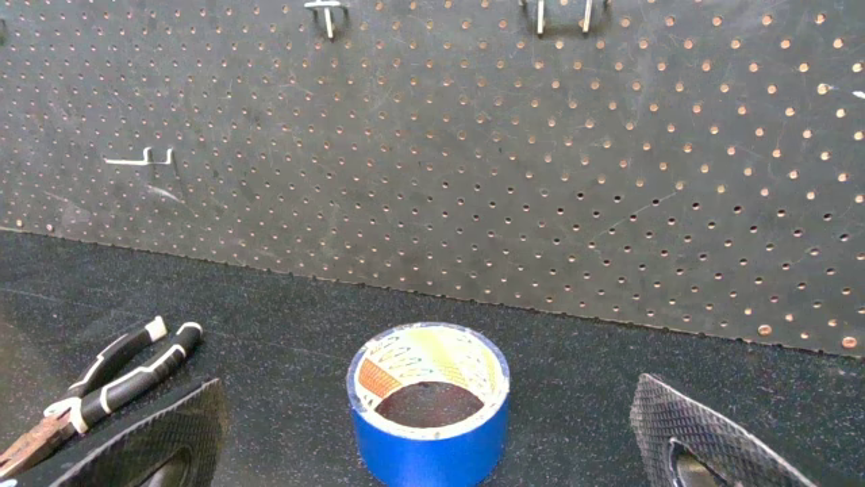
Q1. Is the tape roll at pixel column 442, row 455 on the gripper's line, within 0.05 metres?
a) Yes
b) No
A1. b

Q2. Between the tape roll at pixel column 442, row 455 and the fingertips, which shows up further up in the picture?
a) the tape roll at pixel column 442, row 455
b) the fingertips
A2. b

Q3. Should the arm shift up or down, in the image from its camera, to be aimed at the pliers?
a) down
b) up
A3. a

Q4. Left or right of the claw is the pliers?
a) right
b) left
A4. b

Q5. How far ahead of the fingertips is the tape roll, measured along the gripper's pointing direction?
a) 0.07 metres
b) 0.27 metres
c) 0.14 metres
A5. a

